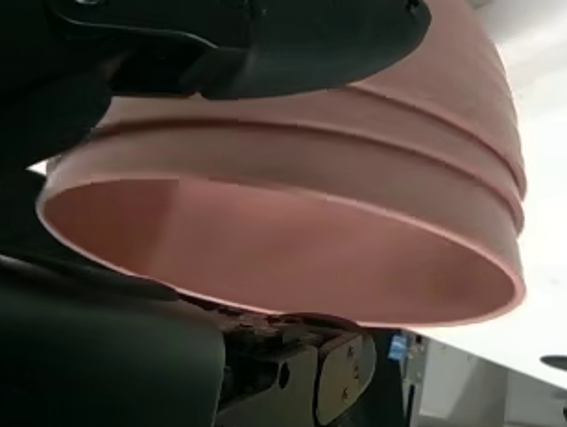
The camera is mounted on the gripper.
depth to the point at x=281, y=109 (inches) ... 5
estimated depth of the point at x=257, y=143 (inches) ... 5
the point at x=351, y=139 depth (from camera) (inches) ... 5
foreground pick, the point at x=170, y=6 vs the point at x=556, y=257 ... point at x=170, y=6
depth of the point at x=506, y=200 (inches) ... 6
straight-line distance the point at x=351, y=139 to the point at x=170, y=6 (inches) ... 2
